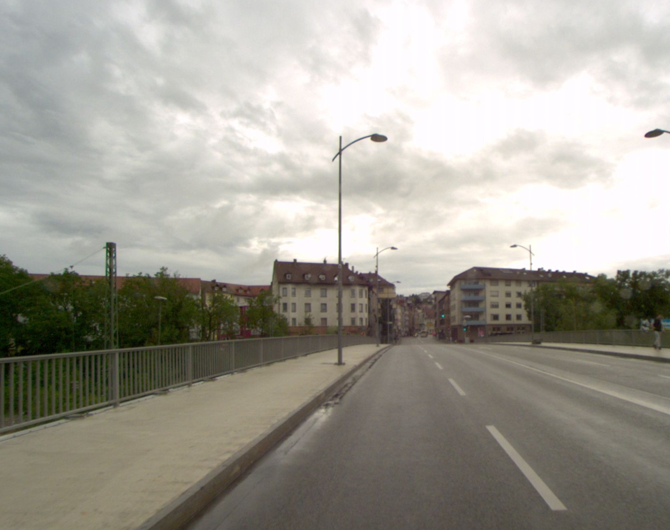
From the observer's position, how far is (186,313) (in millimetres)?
67960

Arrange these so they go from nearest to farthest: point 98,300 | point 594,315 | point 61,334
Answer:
point 594,315, point 61,334, point 98,300

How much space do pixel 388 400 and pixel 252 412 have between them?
318 centimetres

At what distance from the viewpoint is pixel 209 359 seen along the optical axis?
37.1 feet

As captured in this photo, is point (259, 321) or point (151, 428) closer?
point (151, 428)

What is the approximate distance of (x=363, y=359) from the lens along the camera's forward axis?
1981 centimetres

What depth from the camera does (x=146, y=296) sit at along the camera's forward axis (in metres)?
73.7

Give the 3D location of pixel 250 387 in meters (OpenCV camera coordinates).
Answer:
(-2.03, 3.05, 11.07)

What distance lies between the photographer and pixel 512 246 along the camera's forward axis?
3681cm

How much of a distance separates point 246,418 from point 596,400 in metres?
6.90

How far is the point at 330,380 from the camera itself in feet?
40.7

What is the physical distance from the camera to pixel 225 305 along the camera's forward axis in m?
69.7

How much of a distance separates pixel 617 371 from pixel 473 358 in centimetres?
703

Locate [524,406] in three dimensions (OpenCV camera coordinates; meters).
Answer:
(3.68, 2.69, 7.80)

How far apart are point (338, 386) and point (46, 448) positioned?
6735 millimetres

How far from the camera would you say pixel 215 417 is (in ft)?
24.9

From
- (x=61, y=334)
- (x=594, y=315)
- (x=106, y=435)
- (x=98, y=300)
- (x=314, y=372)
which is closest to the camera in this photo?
(x=106, y=435)

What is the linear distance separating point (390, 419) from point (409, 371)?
7684 millimetres

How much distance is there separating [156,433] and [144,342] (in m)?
63.9

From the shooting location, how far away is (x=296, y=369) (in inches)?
603

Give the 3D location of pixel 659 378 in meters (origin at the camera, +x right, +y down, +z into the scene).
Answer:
(9.07, 3.09, 10.77)

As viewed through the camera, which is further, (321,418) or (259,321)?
(259,321)

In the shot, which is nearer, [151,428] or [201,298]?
[151,428]
